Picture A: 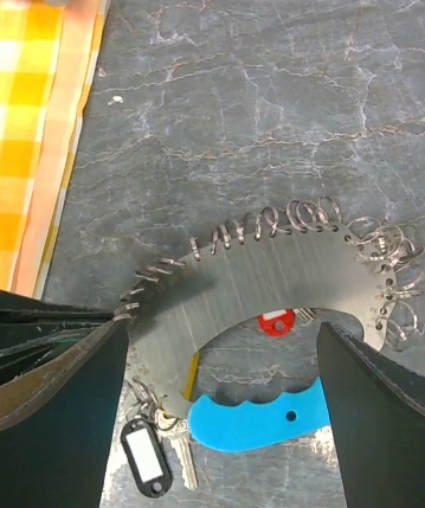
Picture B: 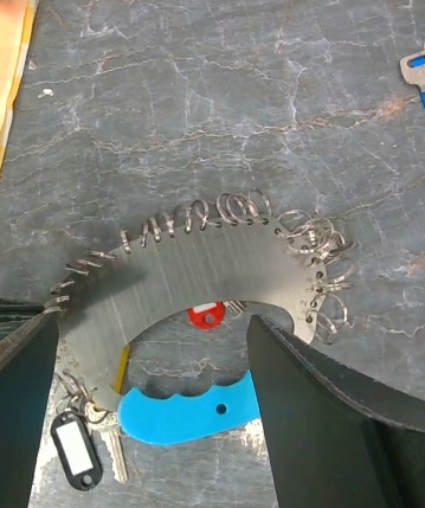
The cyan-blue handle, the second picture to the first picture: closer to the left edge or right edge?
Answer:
right edge
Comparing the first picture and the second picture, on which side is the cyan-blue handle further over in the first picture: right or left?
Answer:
right
